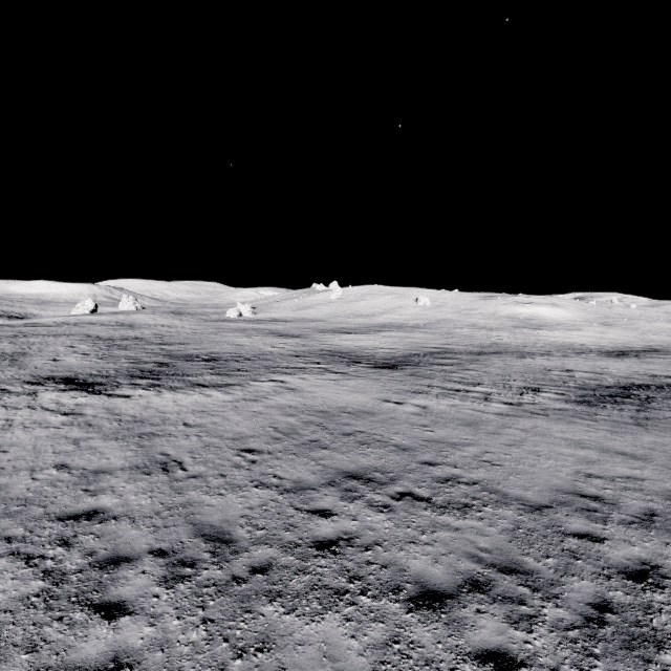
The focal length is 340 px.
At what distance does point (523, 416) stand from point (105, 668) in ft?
51.5

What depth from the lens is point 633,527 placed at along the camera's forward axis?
7590mm

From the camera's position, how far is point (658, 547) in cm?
697

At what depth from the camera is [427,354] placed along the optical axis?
3306cm

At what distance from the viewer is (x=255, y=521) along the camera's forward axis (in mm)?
7512

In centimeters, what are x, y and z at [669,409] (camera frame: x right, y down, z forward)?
(1664, 368, 1672)

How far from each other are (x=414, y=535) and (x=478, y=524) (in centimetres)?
159

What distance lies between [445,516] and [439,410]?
8.24 meters

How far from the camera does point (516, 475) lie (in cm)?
983

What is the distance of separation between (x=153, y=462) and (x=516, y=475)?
35.3 ft

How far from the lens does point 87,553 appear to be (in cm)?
648

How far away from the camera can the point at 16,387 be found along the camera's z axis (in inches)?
707

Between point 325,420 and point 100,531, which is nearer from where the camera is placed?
point 100,531

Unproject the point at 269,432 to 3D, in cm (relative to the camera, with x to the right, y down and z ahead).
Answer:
(-247, 365, 1262)

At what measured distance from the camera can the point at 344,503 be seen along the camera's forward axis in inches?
325

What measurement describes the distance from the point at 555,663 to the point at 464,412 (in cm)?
1128

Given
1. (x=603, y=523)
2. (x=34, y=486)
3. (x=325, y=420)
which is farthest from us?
(x=325, y=420)

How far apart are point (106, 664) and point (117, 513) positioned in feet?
12.2

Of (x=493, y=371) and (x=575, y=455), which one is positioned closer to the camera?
(x=575, y=455)

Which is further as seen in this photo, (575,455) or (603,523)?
(575,455)

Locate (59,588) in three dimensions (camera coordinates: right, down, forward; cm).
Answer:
(-467, 428, 567)

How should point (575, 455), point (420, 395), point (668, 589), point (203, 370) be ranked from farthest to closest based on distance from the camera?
point (203, 370) > point (420, 395) > point (575, 455) > point (668, 589)

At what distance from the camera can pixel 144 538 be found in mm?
6906
